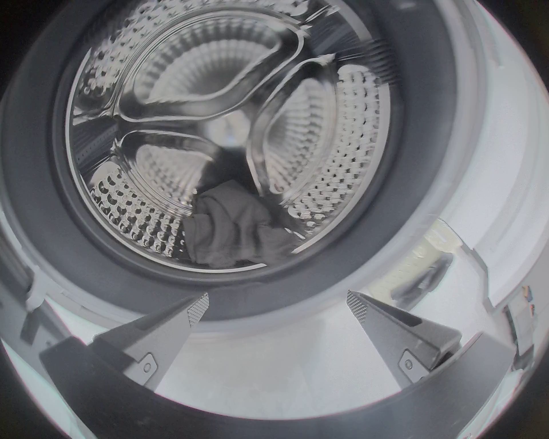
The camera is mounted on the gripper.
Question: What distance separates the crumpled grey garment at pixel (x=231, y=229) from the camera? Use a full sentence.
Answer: The camera sees the crumpled grey garment at pixel (x=231, y=229) at a depth of 20.0cm.

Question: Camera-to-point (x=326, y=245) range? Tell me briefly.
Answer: The depth of point (x=326, y=245) is 20.4cm.

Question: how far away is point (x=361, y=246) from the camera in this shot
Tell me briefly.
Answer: In this image, the depth of point (x=361, y=246) is roughly 16.1cm.

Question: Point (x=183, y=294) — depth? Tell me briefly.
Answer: Point (x=183, y=294) lies at roughly 15.1cm from the camera.

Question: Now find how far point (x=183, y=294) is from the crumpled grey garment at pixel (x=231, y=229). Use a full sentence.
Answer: The crumpled grey garment at pixel (x=231, y=229) and point (x=183, y=294) are 10.5cm apart.

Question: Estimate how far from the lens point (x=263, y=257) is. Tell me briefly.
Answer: The z-distance from the camera to point (x=263, y=257) is 21.4cm.

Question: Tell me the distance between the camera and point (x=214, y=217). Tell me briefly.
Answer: Judging by eye, point (x=214, y=217) is 20.7cm from the camera.

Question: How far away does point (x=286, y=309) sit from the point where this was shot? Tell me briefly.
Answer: In this image, the depth of point (x=286, y=309) is roughly 17.2cm.

